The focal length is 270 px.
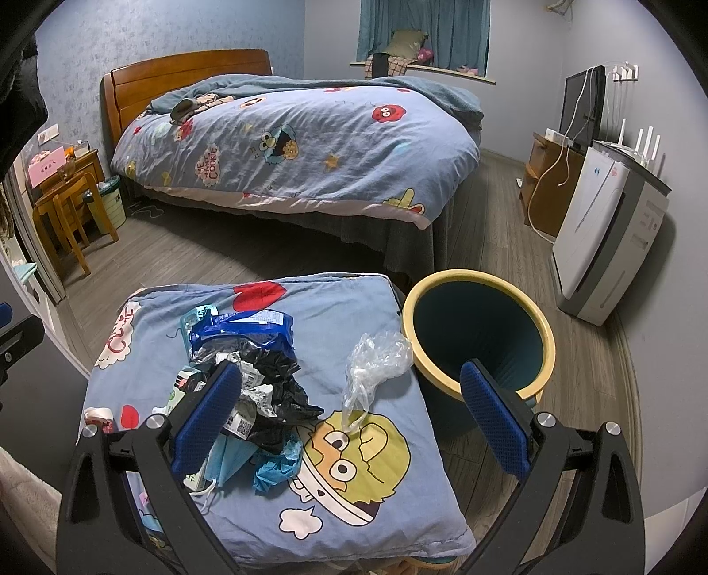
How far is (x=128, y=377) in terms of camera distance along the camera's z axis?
300 mm

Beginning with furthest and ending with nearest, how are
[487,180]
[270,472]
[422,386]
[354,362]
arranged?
[487,180], [422,386], [354,362], [270,472]

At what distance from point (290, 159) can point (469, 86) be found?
2656mm

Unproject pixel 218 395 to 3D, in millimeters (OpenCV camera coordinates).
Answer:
(-49, 39, 87)

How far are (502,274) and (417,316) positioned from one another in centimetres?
65.6

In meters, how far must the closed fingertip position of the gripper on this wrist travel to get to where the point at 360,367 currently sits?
0.188

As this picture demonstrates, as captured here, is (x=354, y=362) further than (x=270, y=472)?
Yes

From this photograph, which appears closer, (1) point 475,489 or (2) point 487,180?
(1) point 475,489

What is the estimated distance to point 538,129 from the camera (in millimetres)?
1915

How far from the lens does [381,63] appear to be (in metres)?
2.203

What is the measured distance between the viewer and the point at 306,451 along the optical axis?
26.7 centimetres

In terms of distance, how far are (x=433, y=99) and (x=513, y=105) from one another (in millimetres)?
2369

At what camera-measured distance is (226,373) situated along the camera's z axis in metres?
0.096

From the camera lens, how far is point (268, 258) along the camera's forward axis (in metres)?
0.910

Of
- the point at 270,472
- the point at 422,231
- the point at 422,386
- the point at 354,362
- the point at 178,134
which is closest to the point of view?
the point at 270,472

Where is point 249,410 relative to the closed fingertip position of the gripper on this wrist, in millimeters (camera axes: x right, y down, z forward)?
(-101, 83, 110)

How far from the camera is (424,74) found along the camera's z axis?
7.171 ft

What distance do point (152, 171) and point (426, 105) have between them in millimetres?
1246

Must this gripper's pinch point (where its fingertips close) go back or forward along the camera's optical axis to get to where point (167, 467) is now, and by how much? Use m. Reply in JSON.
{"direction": "back", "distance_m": 0.084}

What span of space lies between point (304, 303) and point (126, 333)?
0.331 metres

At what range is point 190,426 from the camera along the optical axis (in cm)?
6.6

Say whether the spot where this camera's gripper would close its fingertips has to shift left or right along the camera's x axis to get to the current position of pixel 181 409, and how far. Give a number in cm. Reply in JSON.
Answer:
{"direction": "left", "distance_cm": 5.7}

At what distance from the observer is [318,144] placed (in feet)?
1.984

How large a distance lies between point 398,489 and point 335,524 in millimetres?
79

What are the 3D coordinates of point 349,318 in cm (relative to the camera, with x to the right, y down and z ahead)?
(-0.2, 4.4, 41.4)

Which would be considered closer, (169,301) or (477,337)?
(169,301)

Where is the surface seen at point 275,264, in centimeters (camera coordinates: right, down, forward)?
(-25.0, -8.5, 88.5)
